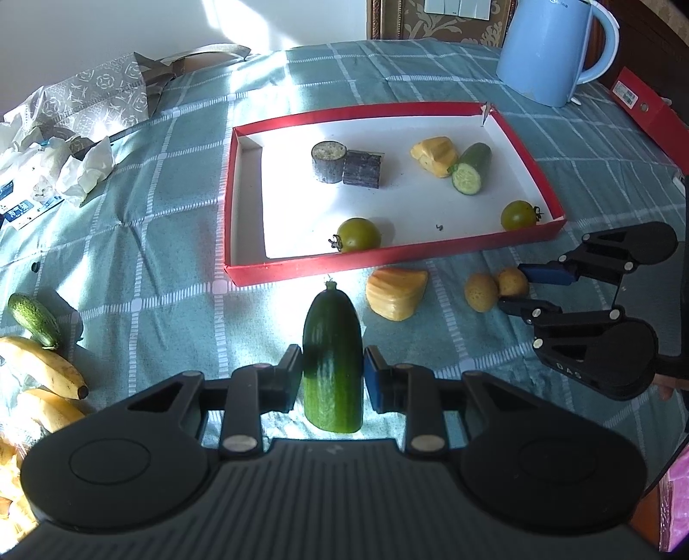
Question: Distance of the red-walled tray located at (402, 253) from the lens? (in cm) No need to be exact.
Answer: It's about 24 cm away.

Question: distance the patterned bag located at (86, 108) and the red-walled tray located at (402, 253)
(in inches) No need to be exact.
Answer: It comes to 20 in.

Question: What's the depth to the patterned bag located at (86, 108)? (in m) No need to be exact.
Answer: Somewhere near 0.34 m.

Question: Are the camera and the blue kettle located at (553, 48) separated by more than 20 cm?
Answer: yes

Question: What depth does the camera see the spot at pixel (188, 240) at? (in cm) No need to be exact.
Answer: That's 29 cm.

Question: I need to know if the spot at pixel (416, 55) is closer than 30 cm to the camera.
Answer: no

